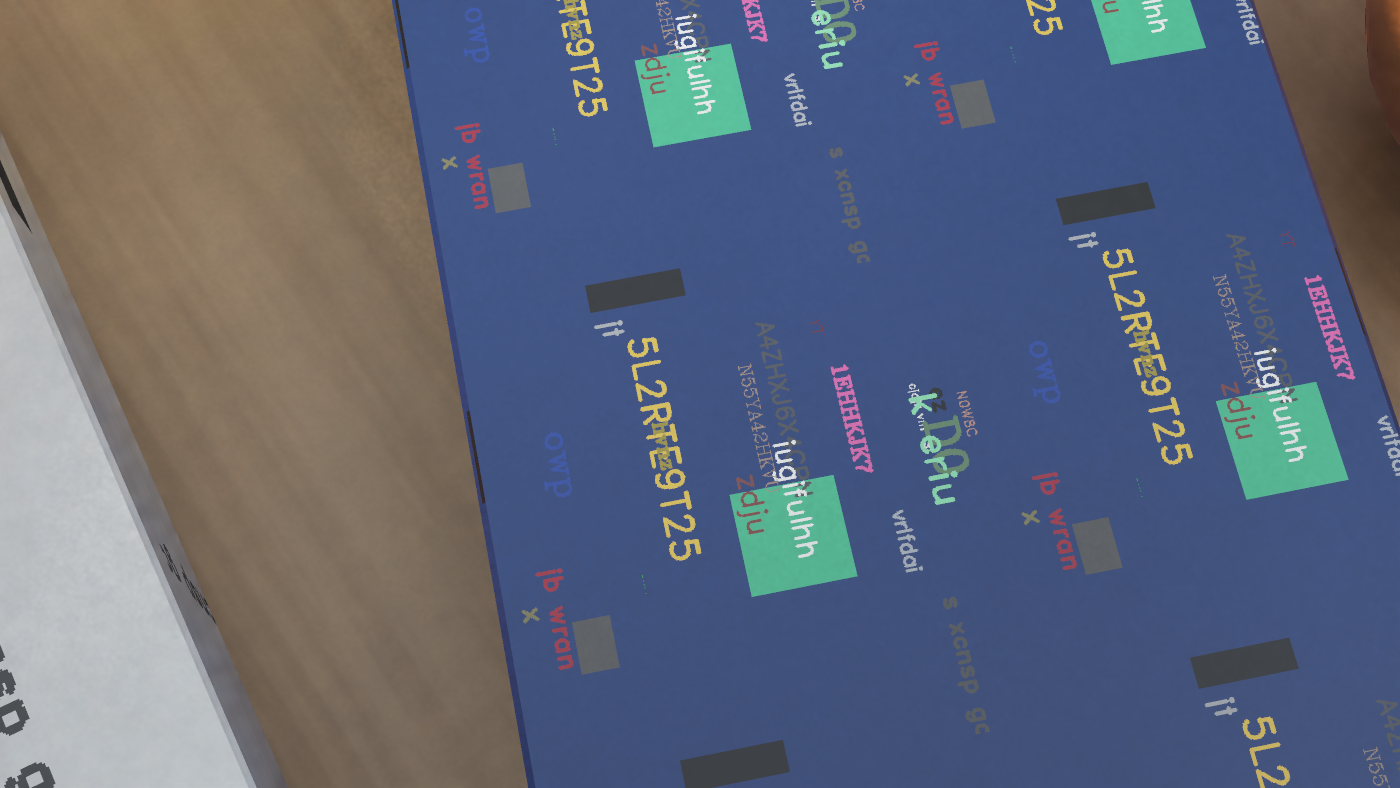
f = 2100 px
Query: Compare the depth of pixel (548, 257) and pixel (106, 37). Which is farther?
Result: pixel (106, 37)
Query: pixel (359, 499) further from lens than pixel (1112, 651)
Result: yes
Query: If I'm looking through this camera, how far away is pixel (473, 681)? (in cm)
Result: roughly 29 cm
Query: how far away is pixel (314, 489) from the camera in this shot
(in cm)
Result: roughly 31 cm
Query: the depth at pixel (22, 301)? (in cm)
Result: roughly 27 cm
